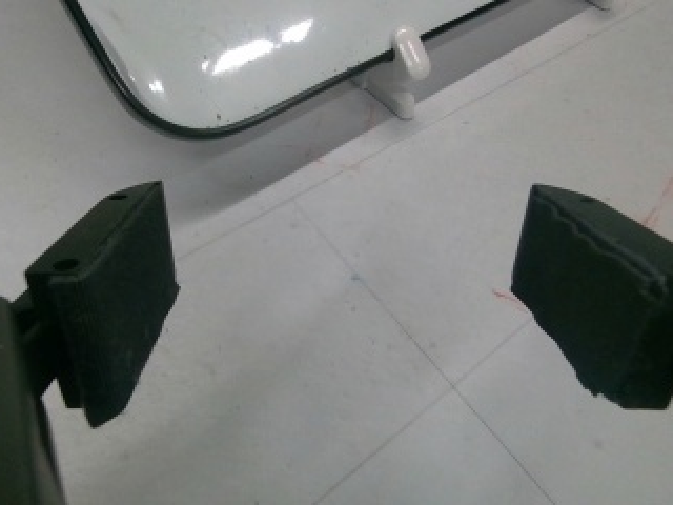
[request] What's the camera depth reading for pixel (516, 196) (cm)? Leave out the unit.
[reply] 20.1
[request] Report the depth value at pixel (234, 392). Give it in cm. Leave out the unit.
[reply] 14.4
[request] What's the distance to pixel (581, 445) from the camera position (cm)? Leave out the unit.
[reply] 14.9
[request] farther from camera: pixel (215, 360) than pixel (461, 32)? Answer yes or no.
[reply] No
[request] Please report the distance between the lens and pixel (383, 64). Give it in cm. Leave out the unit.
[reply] 20.2
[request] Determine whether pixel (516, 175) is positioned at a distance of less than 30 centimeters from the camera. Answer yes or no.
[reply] Yes
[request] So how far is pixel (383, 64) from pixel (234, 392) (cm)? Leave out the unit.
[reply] 15.0
